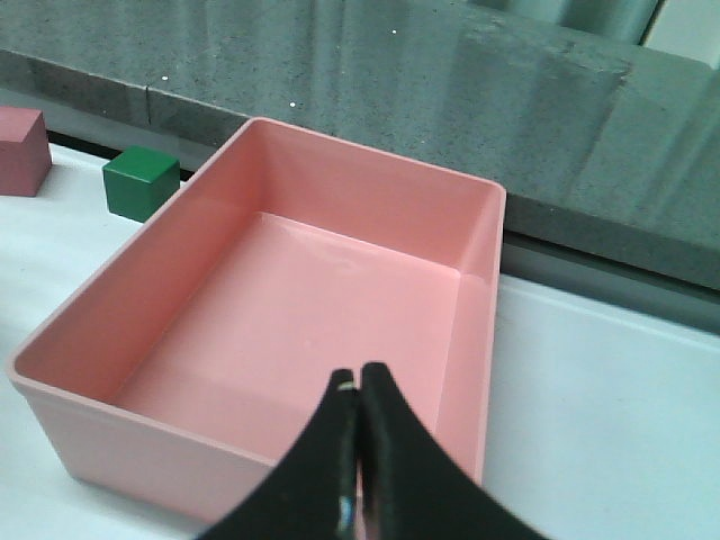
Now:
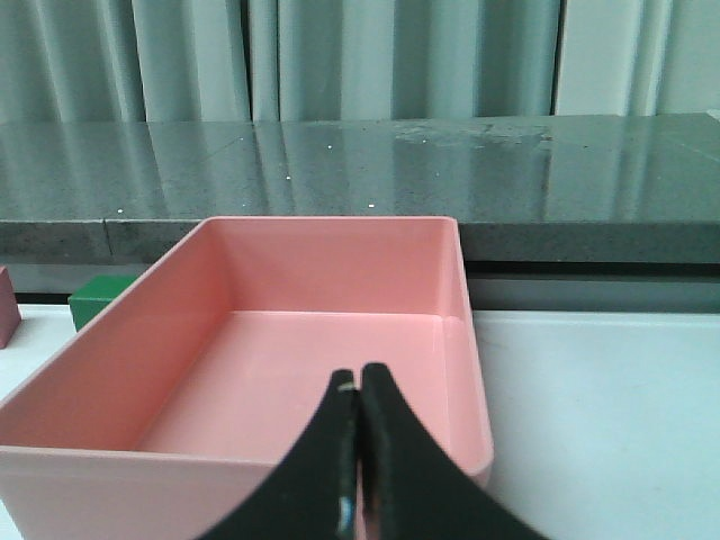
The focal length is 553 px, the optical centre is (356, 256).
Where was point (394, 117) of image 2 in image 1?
[470, 2]
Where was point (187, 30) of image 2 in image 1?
out of view
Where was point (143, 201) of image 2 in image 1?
[189, 69]
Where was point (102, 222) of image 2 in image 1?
[145, 89]
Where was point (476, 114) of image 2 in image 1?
[561, 20]
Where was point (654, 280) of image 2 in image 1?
[676, 291]
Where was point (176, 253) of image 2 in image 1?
[217, 161]
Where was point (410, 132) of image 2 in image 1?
[483, 30]
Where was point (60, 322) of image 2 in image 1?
[89, 177]
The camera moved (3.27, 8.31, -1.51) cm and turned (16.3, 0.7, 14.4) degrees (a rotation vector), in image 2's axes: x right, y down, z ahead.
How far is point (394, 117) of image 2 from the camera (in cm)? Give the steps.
In image 1: (470, 2)
Lens distortion: small
With the camera's turn undone = (470, 2) rotated by (-16.3, -0.7, -14.4) degrees = (411, 156)
Shift in y = 156 - 117 = 39 px
Pixels from centre = 156 - 256 = -100 px
Depth = (focal length * move down - pixels from centre * move ahead) / shift = (553 * 8.31 - (-100) * (-1.51)) / 39 = (4595.43 - 151) / 39 = 4444.43 / 39 = 114.0 cm
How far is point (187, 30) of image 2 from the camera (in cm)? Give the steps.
In image 1: out of view, so can't triangulate
Depth ~ 115.0 cm
